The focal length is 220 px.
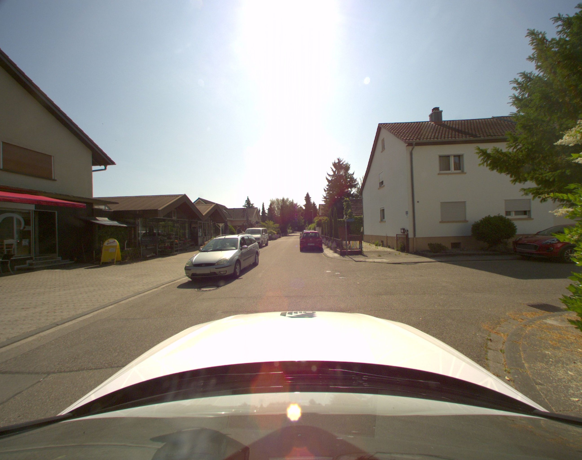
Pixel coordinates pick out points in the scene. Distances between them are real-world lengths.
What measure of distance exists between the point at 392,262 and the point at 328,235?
27.0 ft

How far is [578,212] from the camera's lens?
210cm

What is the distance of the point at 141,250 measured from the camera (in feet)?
47.9

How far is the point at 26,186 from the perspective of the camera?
33.7 ft

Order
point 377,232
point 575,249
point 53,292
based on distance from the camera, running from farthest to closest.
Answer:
point 377,232
point 53,292
point 575,249

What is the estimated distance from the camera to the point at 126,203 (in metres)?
16.4

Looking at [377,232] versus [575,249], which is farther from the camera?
[377,232]

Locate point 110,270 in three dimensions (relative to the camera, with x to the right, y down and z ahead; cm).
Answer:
(-841, 189, 992)

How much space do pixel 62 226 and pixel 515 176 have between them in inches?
713

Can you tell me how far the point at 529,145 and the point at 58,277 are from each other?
14.0m

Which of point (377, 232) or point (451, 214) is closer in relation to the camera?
point (451, 214)

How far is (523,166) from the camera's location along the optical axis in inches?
130

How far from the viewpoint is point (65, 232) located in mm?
11890

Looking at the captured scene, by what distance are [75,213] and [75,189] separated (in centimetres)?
138

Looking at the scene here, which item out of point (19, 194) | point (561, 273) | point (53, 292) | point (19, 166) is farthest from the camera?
point (19, 166)

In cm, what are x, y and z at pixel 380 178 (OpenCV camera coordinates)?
(681, -390, 1726)

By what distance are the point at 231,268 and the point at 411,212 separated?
35.7ft

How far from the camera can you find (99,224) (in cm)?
1387

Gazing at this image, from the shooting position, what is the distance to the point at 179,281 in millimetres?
7340

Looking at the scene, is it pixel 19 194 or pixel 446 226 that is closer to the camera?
pixel 19 194

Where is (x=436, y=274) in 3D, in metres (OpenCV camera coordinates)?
(4.64, 1.47, 7.14)

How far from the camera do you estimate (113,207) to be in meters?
15.9

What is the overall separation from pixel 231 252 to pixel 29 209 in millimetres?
10550
